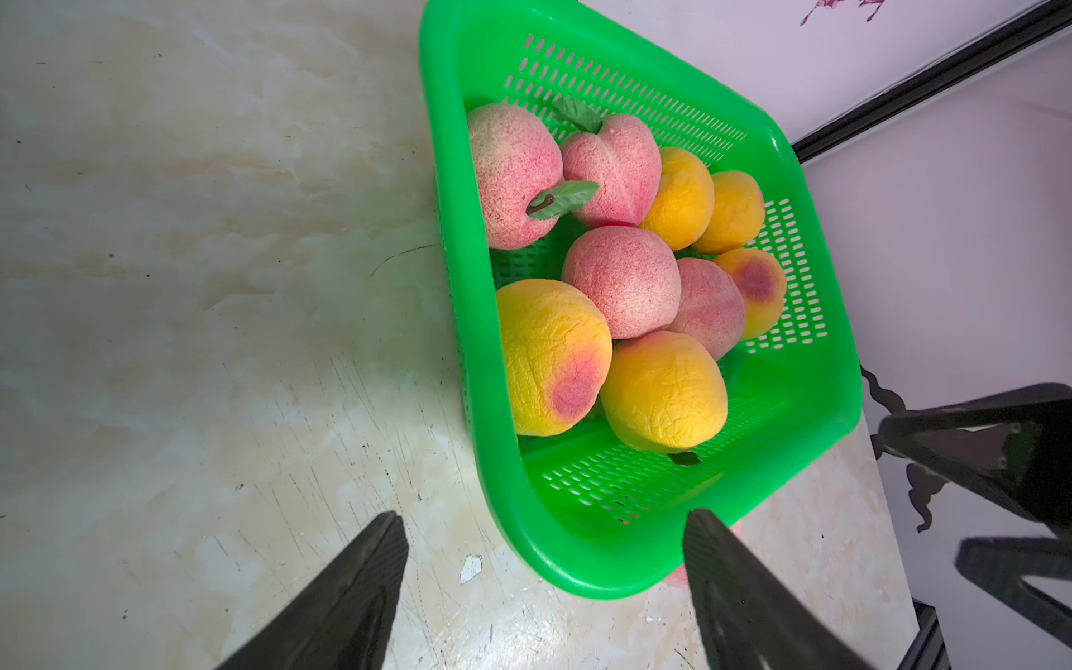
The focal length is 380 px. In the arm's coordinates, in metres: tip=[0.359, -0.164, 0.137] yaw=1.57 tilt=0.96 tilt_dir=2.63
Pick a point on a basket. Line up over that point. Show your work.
Basket: pixel (589, 503)
Going straight down, the gripper lands at: (488, 521)
Error right in the picture ≈ 0.071 m
Error up in the picture ≈ -0.002 m
Picture right, in the arm's axes = (cos(yaw), sin(yaw)) = (cos(1.57), sin(1.57)) = (0.001, 1.000)
Picture up, in the arm's axes = (-sin(yaw), cos(yaw)) = (-1.000, 0.001)
Move = error right × picture right + error up × picture up = 0.071 × (0.001, 1.000) + (-0.002) × (-1.000, 0.001) = (0.002, 0.071) m
Goal = tip + move = (0.359, -0.164) + (0.002, 0.071) = (0.361, -0.093) m
Distance to move = √(0.002² + 0.071²) = 0.071 m
Lined up already (within 0.02 m)? 0.071 ≥ 0.02, so no
